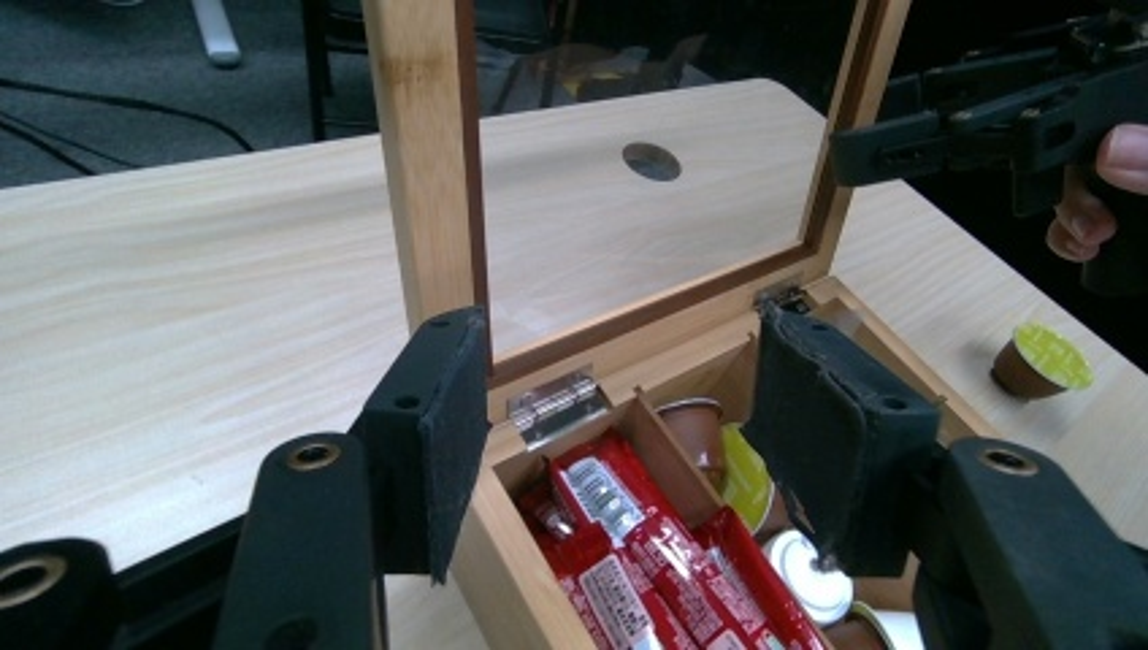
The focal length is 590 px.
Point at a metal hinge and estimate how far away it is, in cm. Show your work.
Pixel: (559, 404)
Opposite edges: (547, 386), (569, 430)
Span in pixels = sqrt((569 - 547)^2 + (430 - 386)^2) = 49 px
Actual span ≈ 1.8 cm
Distance = focal length * actual span / span in pixels = 590 * 1.8 / 49 = 21.7 cm
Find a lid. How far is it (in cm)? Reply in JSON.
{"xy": [648, 204], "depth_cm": 21.9}
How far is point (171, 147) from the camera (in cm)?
120.3
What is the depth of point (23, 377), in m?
0.250
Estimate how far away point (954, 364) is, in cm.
40.6
